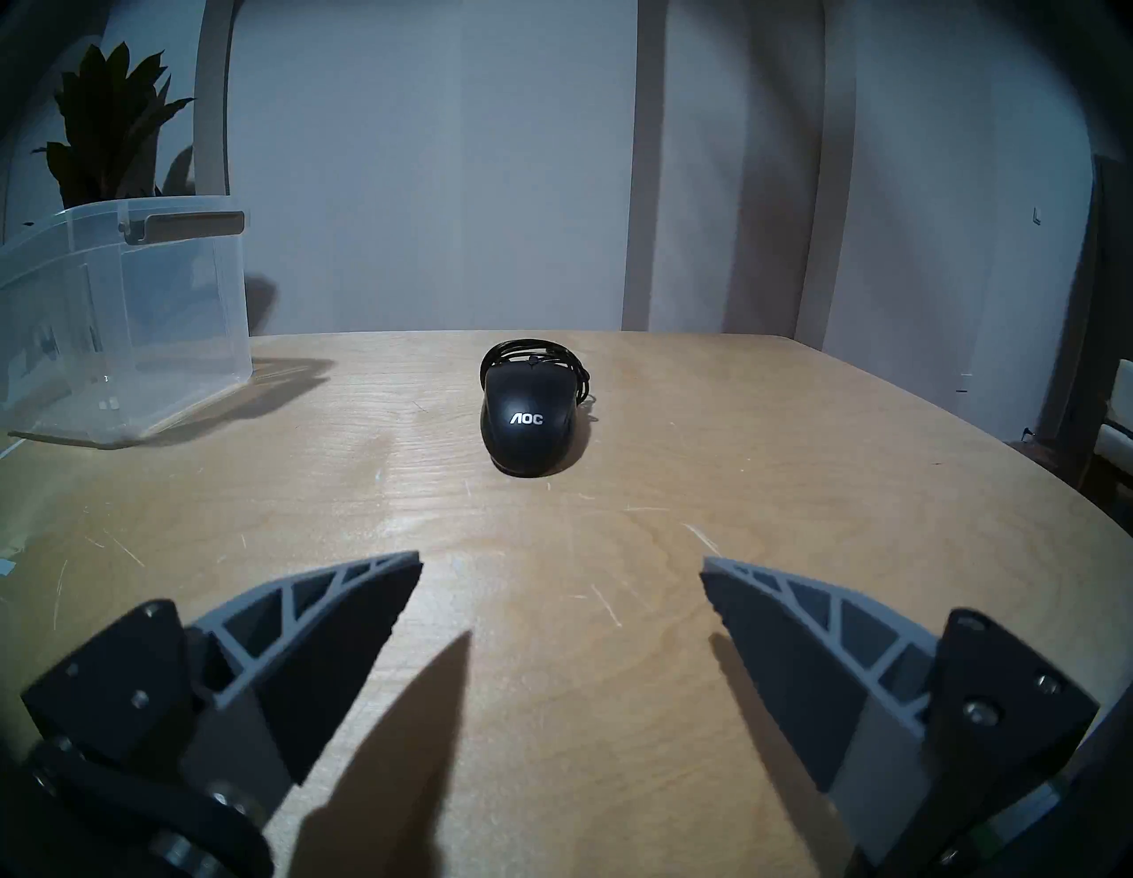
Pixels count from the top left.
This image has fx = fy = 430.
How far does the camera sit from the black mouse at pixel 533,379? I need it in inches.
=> 10 in
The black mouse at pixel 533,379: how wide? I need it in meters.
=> 0.05 m
